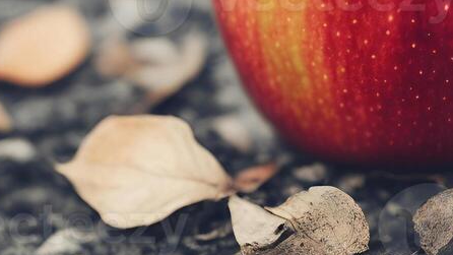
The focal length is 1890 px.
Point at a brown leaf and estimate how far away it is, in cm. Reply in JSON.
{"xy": [143, 170], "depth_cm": 32.4}
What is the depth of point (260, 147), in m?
0.338
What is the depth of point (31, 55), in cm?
36.1
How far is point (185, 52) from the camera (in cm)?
36.8
